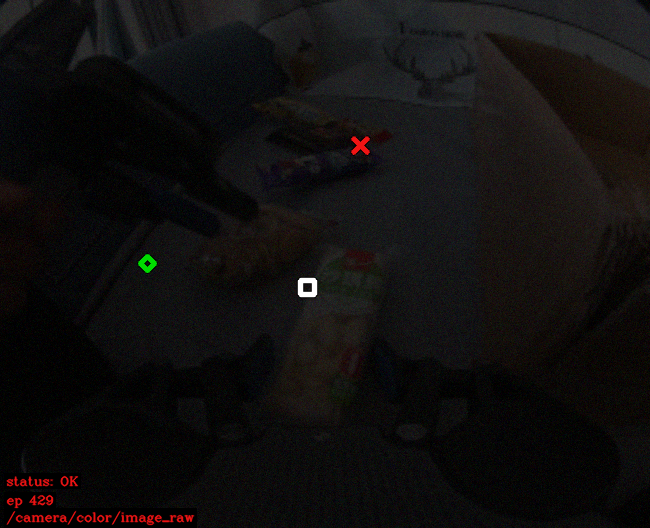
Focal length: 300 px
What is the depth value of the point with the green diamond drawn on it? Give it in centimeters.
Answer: 25.1 cm
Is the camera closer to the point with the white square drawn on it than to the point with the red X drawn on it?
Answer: yes
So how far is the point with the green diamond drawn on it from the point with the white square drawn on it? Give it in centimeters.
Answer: 16.1 cm
